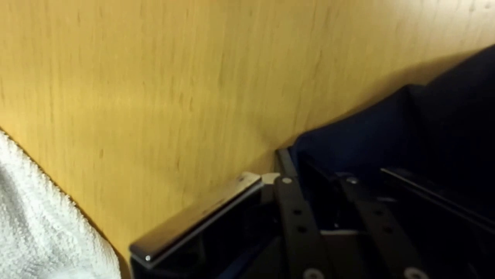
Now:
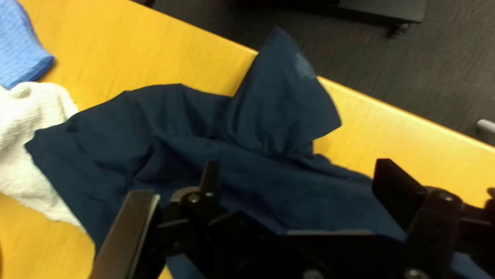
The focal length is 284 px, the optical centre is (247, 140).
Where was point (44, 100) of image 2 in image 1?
out of view
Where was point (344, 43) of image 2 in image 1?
out of view
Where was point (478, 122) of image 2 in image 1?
out of view
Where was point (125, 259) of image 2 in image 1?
on the gripper
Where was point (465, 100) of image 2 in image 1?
out of view
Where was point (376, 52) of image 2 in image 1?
out of view
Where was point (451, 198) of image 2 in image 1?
on the gripper
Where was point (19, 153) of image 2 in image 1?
out of view
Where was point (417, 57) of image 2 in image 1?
out of view
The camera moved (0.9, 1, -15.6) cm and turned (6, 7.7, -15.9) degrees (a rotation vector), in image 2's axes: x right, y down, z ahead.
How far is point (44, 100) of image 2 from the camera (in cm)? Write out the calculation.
Match in image 1: out of view, so can't triangulate
Depth ≈ 31.4 cm
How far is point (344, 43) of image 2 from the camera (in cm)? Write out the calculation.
Match in image 1: out of view, so can't triangulate
Depth ≈ 99.7 cm
